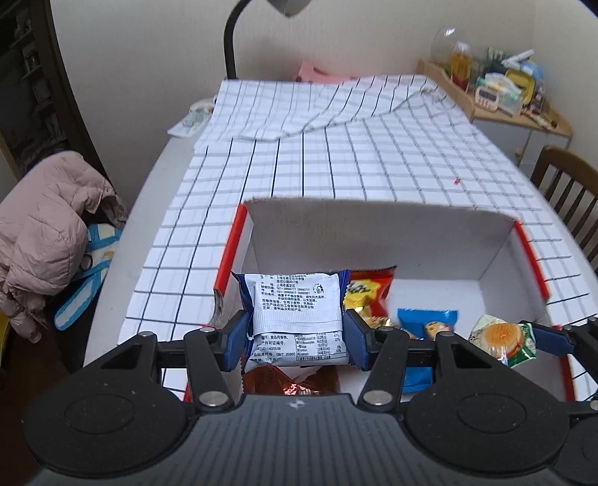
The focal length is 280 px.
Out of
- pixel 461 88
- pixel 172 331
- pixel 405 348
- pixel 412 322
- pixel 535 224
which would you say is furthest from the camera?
pixel 461 88

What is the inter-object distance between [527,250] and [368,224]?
0.538 ft

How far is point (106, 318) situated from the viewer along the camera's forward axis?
11.43 inches

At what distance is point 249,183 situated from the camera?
1.466ft

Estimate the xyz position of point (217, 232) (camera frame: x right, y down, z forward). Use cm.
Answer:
(-10.8, -2.3, 37.6)

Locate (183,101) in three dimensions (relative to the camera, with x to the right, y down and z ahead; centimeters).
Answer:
(-38.5, -50.2, 80.7)

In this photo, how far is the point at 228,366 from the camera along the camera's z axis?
0.098 meters

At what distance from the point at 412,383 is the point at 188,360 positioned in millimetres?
206

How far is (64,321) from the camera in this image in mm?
590

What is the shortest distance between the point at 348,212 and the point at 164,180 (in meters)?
0.387

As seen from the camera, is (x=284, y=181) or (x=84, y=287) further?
(x=84, y=287)

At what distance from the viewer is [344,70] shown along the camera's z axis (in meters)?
0.796

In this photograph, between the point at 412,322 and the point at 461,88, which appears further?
the point at 461,88

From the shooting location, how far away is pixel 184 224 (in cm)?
39.0

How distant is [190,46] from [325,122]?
0.544 m

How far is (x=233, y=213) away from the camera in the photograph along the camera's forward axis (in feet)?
1.307

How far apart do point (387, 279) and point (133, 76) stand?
985 millimetres

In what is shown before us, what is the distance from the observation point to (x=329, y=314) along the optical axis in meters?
0.153

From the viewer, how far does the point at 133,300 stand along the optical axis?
0.307 meters

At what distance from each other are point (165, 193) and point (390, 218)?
1.254 ft

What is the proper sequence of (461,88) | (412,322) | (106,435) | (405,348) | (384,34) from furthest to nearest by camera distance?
(384,34), (461,88), (412,322), (405,348), (106,435)

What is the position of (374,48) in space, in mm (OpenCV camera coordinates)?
(261, -669, 732)

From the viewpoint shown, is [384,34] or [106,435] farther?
[384,34]
